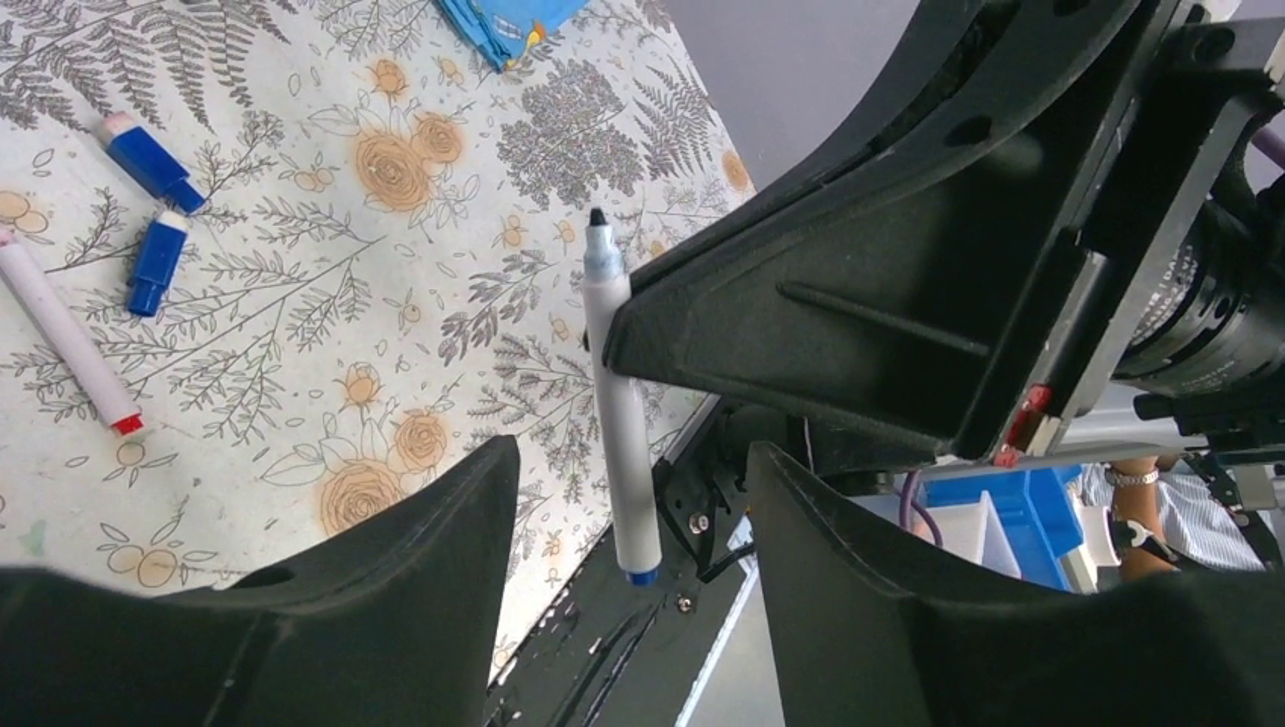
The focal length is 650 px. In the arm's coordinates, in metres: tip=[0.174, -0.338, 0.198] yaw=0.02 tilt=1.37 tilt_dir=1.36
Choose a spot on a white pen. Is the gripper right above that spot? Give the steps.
White pen: pixel (622, 417)
Going straight down, the gripper lands at: (297, 532)
Gap right in the image: about -0.018 m (as if seen from straight overhead; perspective puts the point's pixel right of the landing spot)
Gap up in the image: about 0.001 m
Image right, in the arm's axes = (cos(yaw), sin(yaw)) = (cos(0.02), sin(0.02)) = (1.000, 0.020)
Image up, in the arm's axes = (-sin(yaw), cos(yaw)) = (-0.020, 1.000)
Move = gap right * image right + gap up * image up = -0.018 * (1.000, 0.020) + 0.001 * (-0.020, 1.000) = (-0.018, 0.001) m
Goal = tip + move = (0.174, -0.338) + (-0.018, 0.001) = (0.156, -0.337) m
Length of the move = sqrt((-0.018)^2 + 0.001^2) = 0.018 m
Lined up (within 0.02 m)? 0.018 < 0.02, so yes
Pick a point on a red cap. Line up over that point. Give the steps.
Red cap: pixel (131, 423)
Going straight down, the gripper lands at: (297, 532)
Gap right in the image: about -0.066 m
Gap up in the image: about 0.029 m
Image right, in the arm's axes = (cos(yaw), sin(yaw)) = (cos(0.02), sin(0.02)) = (1.000, 0.020)
Image up, in the arm's axes = (-sin(yaw), cos(yaw)) = (-0.020, 1.000)
Move = gap right * image right + gap up * image up = -0.066 * (1.000, 0.020) + 0.029 * (-0.020, 1.000) = (-0.067, 0.028) m
Goal = tip + move = (0.174, -0.338) + (-0.067, 0.028) = (0.107, -0.310) m
Length of the move = sqrt((-0.067)^2 + 0.028^2) = 0.073 m
Lined up to begin with (within 0.02 m)? 0.073 >= 0.02, so no
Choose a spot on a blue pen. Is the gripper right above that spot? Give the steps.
Blue pen: pixel (135, 150)
Going straight down, the gripper lands at: (297, 532)
Gap right in the image: about -0.092 m
Gap up in the image: about 0.130 m
Image right, in the arm's axes = (cos(yaw), sin(yaw)) = (cos(0.02), sin(0.02)) = (1.000, 0.020)
Image up, in the arm's axes = (-sin(yaw), cos(yaw)) = (-0.020, 1.000)
Move = gap right * image right + gap up * image up = -0.092 * (1.000, 0.020) + 0.130 * (-0.020, 1.000) = (-0.095, 0.128) m
Goal = tip + move = (0.174, -0.338) + (-0.095, 0.128) = (0.079, -0.210) m
Length of the move = sqrt((-0.095)^2 + 0.128^2) = 0.159 m
Lined up (within 0.02 m)? 0.159 >= 0.02, so no
